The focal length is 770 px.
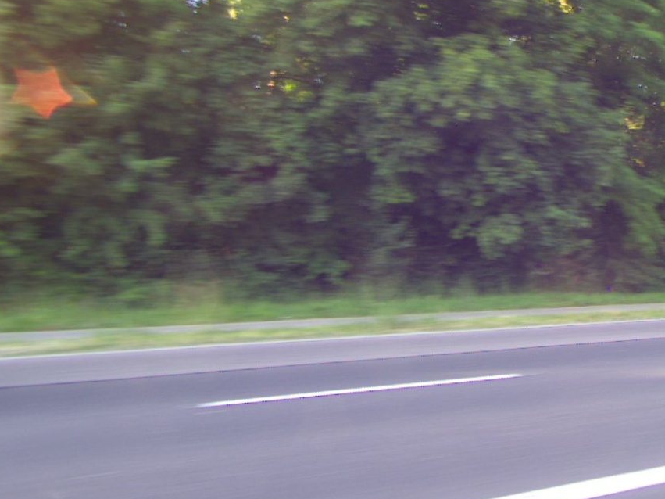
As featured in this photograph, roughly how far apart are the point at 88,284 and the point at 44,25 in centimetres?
494

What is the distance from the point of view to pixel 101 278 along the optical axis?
15293 mm

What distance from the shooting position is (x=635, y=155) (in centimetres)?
2046

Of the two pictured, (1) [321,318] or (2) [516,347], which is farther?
(1) [321,318]

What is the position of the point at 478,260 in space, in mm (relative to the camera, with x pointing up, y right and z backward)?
(-272, 3563, -18373)

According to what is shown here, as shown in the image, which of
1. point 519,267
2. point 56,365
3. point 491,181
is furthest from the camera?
point 519,267

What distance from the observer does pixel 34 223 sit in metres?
16.6

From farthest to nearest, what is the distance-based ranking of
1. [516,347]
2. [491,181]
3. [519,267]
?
1. [519,267]
2. [491,181]
3. [516,347]

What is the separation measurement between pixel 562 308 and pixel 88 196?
964 centimetres

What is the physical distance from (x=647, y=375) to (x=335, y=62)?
12.2 metres

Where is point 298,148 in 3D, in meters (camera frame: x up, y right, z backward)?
(1.97, -0.65, -15.83)

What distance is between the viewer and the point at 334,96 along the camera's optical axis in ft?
50.3

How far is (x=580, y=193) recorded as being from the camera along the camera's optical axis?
17.2m

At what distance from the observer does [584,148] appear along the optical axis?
52.3 ft

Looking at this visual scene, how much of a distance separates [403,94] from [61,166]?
6324 mm

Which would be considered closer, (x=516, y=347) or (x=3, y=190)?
(x=516, y=347)

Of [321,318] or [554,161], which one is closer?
[321,318]

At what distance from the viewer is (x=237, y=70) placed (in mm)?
16123

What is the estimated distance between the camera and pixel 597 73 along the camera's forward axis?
69.7 ft

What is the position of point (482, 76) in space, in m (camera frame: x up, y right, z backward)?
(3.06, 2.77, -13.83)

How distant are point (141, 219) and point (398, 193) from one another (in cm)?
505

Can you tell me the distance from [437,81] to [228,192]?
16.1 ft

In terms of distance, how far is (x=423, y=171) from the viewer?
15.9 m
